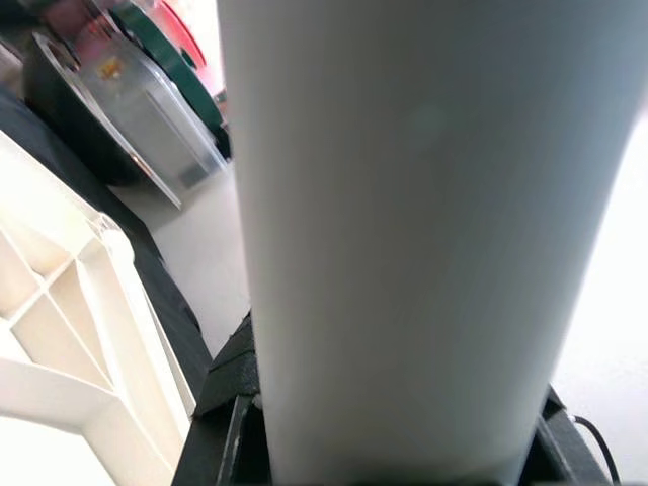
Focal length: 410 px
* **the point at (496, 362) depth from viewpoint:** 5.3cm
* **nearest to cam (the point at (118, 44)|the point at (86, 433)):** the point at (86, 433)
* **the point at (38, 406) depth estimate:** 24.0cm
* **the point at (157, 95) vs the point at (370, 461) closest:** the point at (370, 461)
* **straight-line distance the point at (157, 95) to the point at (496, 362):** 85.6cm
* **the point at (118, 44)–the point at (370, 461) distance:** 99.9cm
